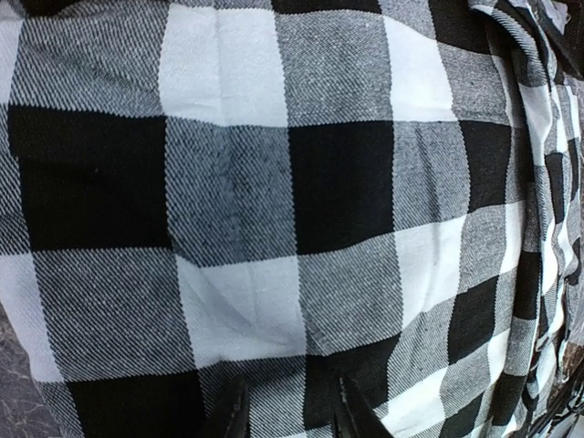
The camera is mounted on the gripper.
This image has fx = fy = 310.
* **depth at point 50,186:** 65 mm.
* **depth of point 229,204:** 83 mm.
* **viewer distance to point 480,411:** 147 mm.
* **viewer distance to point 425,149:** 105 mm.
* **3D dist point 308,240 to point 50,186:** 74 mm.
